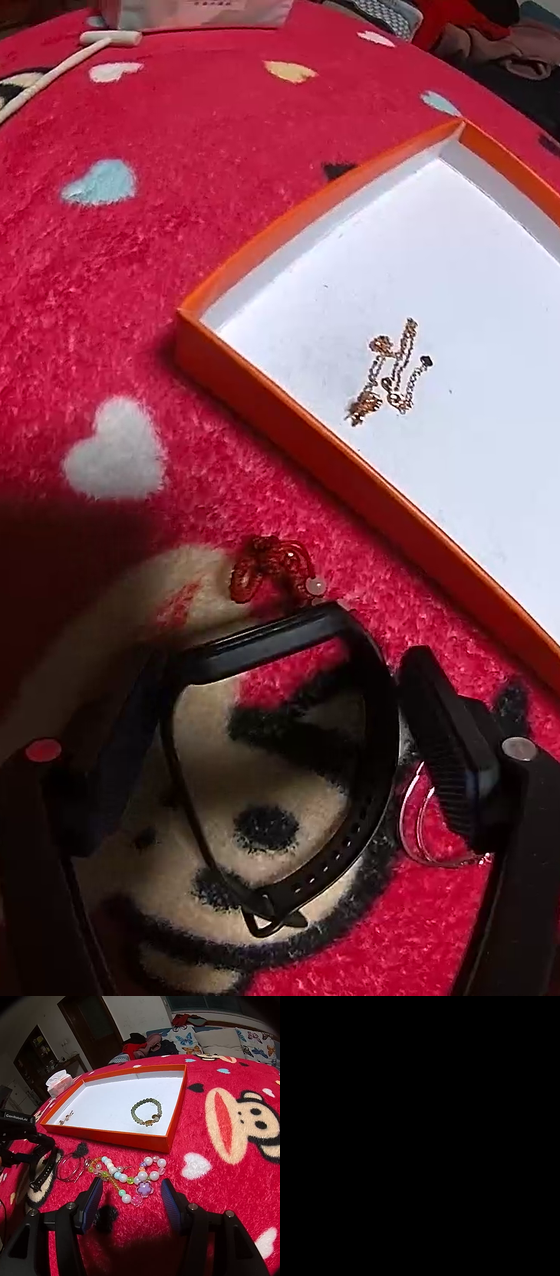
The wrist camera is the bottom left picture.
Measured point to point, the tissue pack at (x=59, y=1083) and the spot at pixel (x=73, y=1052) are two thousand three hundred eighty-eight millimetres apart.
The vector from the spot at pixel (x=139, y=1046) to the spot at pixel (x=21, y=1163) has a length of one thousand five hundred two millimetres.
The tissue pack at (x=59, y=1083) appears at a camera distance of four hundred forty-nine millimetres.
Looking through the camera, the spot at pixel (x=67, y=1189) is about one hundred forty-five millimetres away.
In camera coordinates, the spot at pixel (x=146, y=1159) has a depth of one hundred forty-one millimetres.
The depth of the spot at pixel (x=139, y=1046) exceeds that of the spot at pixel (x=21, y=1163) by one thousand eight millimetres.
